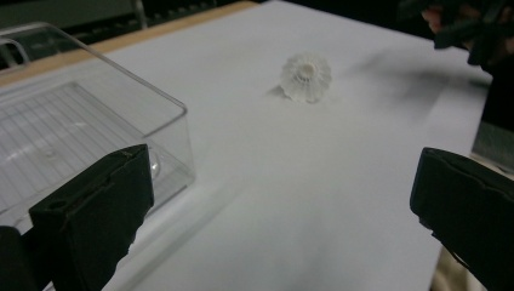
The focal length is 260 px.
<question>I'm wondering whether the white plastic shuttlecock near 306,78 is less wide than 1 inch.
1: No 2: Yes</question>
<answer>1: No</answer>
<question>Find the distance between the white plastic shuttlecock near 306,78 and the camera.
1: 13 inches 2: 6 inches</question>
<answer>1: 13 inches</answer>
